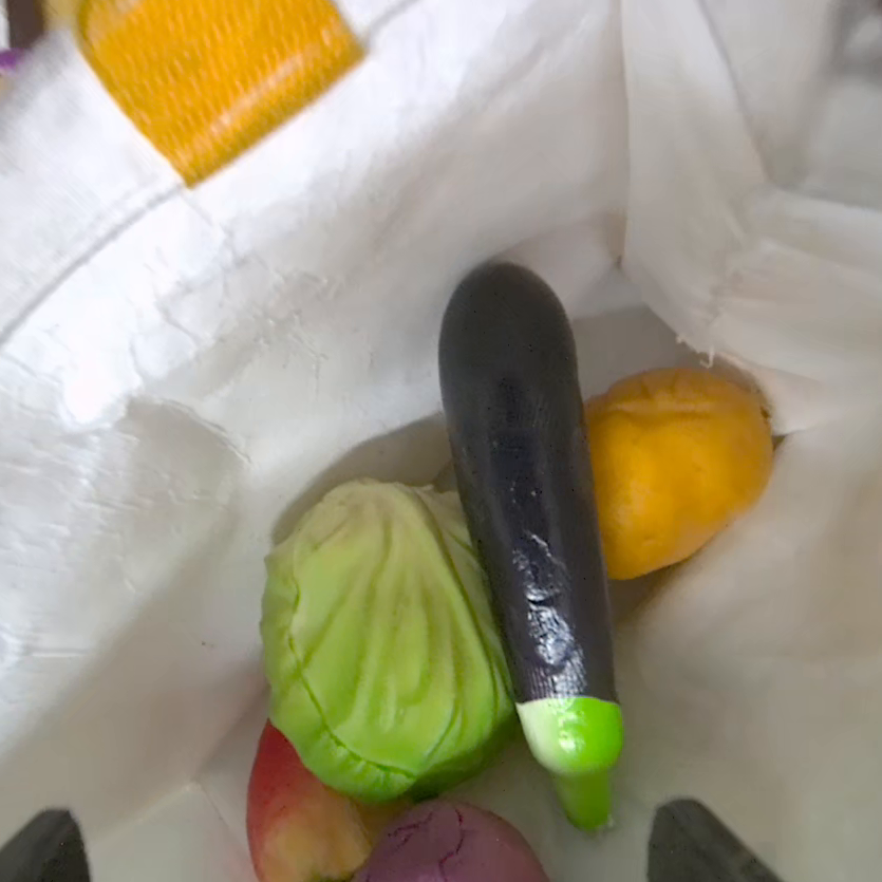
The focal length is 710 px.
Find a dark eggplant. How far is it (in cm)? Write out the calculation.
Position in the image: (520, 490)
Edge pixels: (478, 555), (601, 537)
Apparent span = sqrt((601 - 478)^2 + (555 - 537)^2) = 124 px
True span: about 3.5 cm
Distance from the camera = focal length * true span / apparent span = 710 * 3.5 / 124 = 20.0 cm
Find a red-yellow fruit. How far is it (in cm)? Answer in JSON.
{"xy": [300, 821], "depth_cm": 24.3}
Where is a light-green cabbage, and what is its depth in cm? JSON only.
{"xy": [377, 646], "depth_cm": 20.4}
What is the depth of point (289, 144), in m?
0.135
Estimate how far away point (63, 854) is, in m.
0.088
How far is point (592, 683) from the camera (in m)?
0.202
